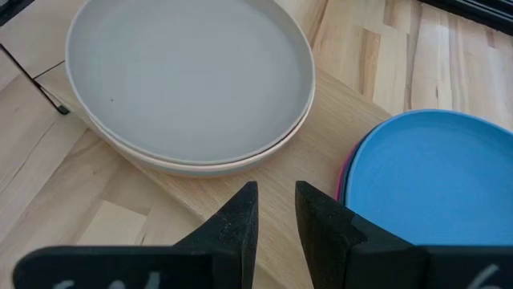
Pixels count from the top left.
Find the left/right offset of the pale plate at (191, 71) relative to the tips of the gripper.
A. left by 0.07 m
B. right by 0.07 m
A
I'd like the distance from the camera to the blue plate at (430, 181).
A. 0.51 m
B. 0.33 m
C. 0.21 m
D. 0.13 m
C
Check: the blue plate at (430, 181) lies to the left of the end effector?
A. No
B. Yes
A
In the wrist image, what vertical offset does the pale plate at (191, 71) have from the end effector's pointing axis?
A. up by 0.04 m
B. down by 0.04 m
A
